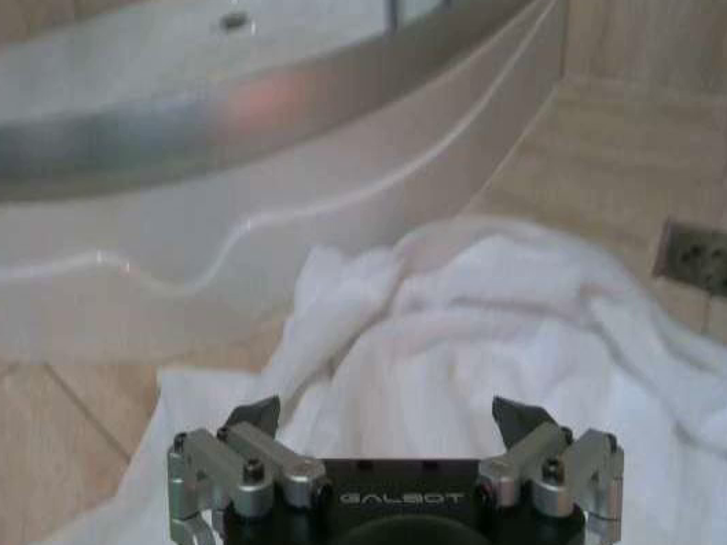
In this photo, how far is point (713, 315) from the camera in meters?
0.41

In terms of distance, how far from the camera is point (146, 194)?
0.42 meters

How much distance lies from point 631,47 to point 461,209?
397 mm

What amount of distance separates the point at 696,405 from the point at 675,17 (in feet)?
1.79

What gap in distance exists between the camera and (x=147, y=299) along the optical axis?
455 millimetres

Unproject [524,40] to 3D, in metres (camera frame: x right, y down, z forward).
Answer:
(0.242, -0.262, 0.664)

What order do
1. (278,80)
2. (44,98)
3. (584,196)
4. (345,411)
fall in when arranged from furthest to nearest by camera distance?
(44,98), (584,196), (278,80), (345,411)

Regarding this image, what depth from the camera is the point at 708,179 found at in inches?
21.53

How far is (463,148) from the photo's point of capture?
1.848 feet

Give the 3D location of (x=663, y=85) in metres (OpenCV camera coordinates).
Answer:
(0.478, -0.224, 0.702)

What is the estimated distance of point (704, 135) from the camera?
612 mm

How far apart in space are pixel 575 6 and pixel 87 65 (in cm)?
90.3

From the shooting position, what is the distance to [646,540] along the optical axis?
27.5cm

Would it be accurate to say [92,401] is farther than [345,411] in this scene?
Yes

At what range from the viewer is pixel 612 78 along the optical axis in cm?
74.1

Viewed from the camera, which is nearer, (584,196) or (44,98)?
(584,196)

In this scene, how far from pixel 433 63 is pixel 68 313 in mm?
441
